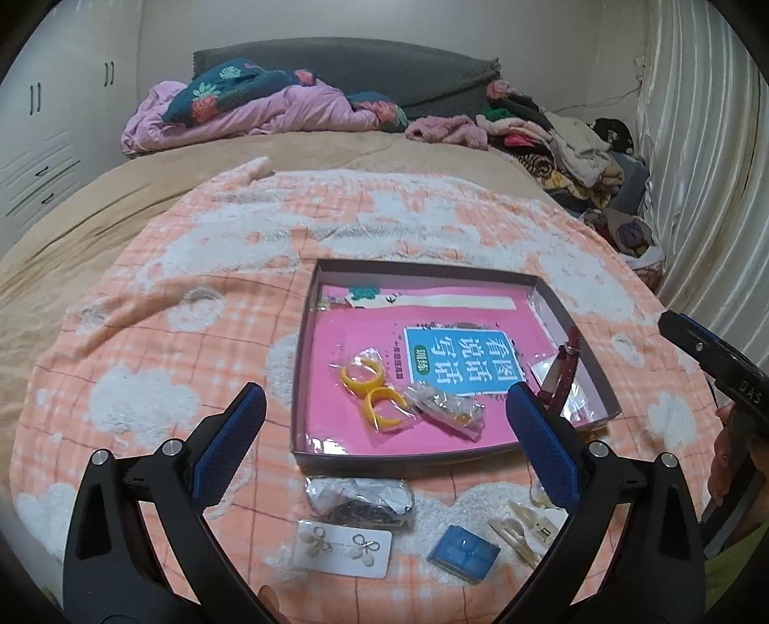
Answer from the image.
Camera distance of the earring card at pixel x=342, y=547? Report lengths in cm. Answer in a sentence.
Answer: Along the camera's viewing axis, the earring card at pixel x=342, y=547 is 14.9 centimetres out.
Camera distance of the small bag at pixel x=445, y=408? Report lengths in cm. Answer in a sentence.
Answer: Along the camera's viewing axis, the small bag at pixel x=445, y=408 is 22.3 centimetres out.
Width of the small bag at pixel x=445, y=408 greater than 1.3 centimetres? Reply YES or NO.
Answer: YES
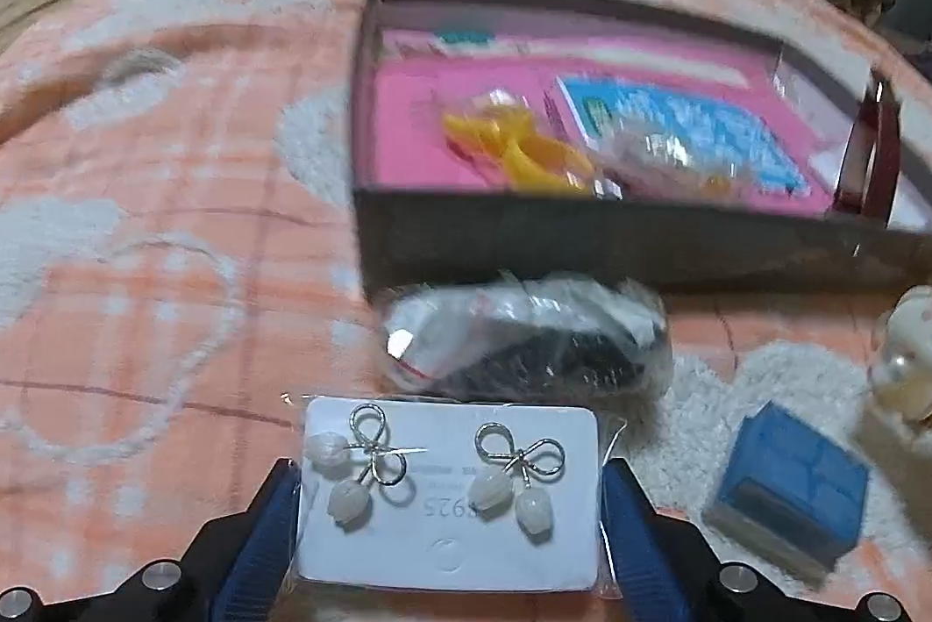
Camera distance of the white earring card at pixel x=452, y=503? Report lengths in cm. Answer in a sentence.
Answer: Along the camera's viewing axis, the white earring card at pixel x=452, y=503 is 10.6 centimetres out.
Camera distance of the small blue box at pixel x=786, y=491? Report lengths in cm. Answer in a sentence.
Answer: Along the camera's viewing axis, the small blue box at pixel x=786, y=491 is 11.2 centimetres out.
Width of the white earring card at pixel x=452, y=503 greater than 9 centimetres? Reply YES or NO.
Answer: NO
